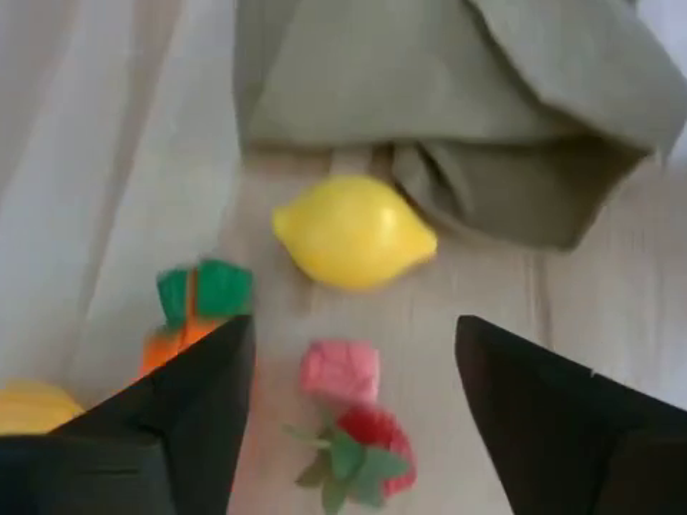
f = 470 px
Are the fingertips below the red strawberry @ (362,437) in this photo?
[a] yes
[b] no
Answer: b
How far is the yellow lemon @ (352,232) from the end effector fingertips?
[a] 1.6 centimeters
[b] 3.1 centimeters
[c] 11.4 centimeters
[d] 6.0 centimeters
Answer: d
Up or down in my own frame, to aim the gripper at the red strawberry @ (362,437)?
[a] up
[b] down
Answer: b
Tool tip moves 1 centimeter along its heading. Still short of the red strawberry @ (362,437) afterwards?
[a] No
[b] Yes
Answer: b
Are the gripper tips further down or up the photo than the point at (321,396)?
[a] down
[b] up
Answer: b
